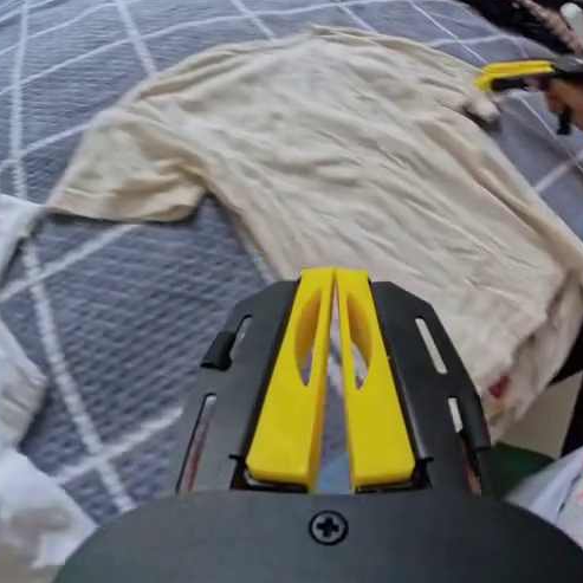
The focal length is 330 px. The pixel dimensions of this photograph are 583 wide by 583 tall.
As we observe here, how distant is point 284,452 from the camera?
0.219 feet

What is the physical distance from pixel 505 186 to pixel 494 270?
0.444 ft

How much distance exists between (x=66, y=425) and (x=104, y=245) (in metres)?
0.151

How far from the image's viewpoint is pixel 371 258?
0.290 meters

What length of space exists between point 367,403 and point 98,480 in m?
0.237

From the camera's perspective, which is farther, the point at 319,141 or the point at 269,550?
the point at 319,141

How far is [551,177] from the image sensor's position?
1.252ft

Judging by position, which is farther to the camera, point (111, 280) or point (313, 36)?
point (313, 36)

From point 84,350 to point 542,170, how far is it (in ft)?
1.970

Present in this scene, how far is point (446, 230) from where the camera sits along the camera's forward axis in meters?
0.312

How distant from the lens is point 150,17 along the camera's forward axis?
1.317 feet

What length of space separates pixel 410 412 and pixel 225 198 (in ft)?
0.866

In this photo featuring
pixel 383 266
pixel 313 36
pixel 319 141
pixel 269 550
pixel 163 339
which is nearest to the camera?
pixel 269 550

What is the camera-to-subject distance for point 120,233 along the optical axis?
274mm

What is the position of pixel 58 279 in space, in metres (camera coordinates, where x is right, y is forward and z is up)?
(-0.204, 0.252, 0.008)

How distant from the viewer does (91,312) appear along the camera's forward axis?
0.808 feet

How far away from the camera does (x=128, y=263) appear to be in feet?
0.867

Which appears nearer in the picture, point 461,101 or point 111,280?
point 111,280

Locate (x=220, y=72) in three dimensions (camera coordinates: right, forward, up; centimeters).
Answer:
(-9.9, 36.9, 27.8)

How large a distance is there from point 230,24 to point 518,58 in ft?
1.976

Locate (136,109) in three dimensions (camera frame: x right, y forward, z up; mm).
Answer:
(-185, 330, 205)

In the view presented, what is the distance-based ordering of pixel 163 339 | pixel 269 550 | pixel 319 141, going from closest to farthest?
pixel 269 550, pixel 163 339, pixel 319 141

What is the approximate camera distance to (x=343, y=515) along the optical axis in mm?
50
